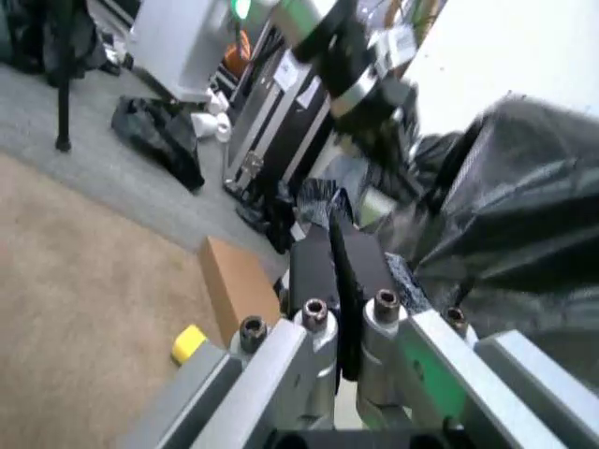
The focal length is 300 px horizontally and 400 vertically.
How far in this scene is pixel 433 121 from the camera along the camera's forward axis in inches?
28.62

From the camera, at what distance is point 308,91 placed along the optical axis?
1273 millimetres

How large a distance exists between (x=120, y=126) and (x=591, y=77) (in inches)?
45.47

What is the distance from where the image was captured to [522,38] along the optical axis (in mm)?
617

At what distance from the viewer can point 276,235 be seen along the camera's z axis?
1274mm

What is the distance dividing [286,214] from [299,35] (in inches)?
40.61

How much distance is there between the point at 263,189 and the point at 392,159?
1.021 m

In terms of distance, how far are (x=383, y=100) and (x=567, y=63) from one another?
0.518 meters

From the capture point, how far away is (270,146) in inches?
51.10

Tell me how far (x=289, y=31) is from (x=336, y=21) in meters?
0.038

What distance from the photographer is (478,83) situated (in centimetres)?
66.4

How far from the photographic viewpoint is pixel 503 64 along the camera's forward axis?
0.634m

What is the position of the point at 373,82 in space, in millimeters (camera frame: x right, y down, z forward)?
(68, -93, 262)

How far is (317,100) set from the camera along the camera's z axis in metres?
1.301

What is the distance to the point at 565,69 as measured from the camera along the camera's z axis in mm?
538

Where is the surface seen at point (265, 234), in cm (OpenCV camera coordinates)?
(-12.7, 2.3, 128.7)

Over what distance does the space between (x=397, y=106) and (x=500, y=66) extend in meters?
0.541

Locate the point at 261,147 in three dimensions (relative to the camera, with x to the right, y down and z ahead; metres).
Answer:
(-0.144, -0.253, 1.289)
